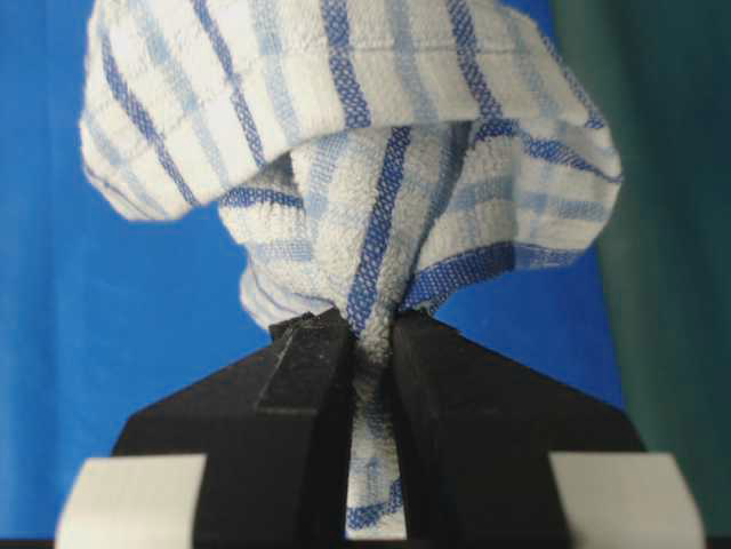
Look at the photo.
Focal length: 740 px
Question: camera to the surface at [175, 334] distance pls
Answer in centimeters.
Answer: 52.7 centimeters

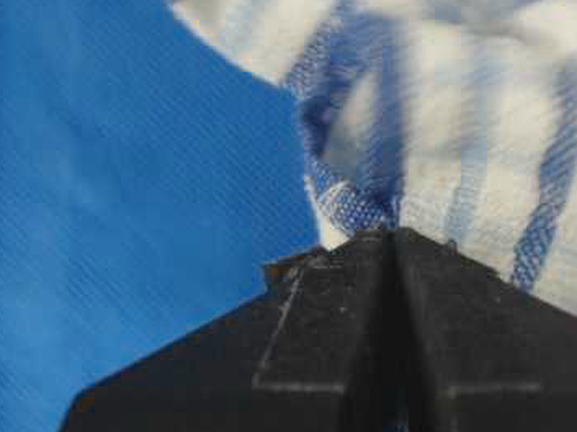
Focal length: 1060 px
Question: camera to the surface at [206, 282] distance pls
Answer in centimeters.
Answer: 21.2 centimeters

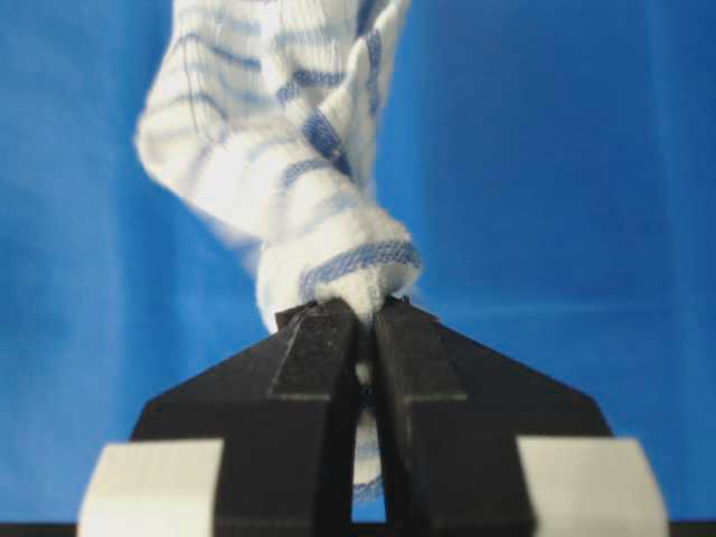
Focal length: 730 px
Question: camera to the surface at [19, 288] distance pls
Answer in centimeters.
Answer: 37.4 centimeters

